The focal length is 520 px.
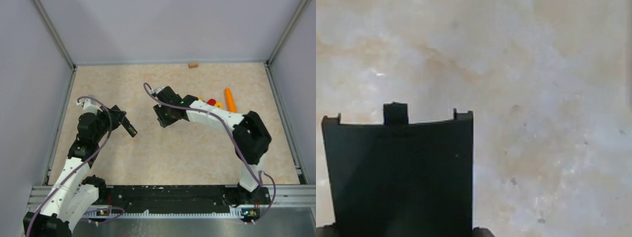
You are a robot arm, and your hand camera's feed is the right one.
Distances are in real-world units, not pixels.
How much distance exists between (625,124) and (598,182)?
27 mm

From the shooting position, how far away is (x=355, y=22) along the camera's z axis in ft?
0.697

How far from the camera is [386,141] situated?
12.6 centimetres

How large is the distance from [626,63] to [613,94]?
1.3cm

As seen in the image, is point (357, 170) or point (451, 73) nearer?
point (357, 170)

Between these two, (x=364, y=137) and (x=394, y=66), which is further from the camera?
(x=394, y=66)

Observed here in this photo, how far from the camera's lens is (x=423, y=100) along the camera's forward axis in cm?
21.9

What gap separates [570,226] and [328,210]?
0.108 m

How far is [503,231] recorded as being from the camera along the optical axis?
0.759 feet

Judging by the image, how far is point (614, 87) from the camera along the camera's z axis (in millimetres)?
221

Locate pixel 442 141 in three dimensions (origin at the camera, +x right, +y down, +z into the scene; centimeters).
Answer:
(-0.8, 0.6, 12.9)

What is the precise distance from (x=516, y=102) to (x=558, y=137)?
23 mm

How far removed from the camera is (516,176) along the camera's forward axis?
22.7 cm

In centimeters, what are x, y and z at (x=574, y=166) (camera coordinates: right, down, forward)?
(4.2, 2.1, 22.7)

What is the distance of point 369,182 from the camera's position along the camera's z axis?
13.0cm

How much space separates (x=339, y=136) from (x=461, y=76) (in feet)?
0.323

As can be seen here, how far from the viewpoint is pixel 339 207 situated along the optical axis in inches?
5.19

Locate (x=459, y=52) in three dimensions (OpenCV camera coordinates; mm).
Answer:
(-7, -26, 216)

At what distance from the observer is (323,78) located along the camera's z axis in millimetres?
217

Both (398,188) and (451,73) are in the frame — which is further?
(451,73)

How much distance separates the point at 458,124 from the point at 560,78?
100mm
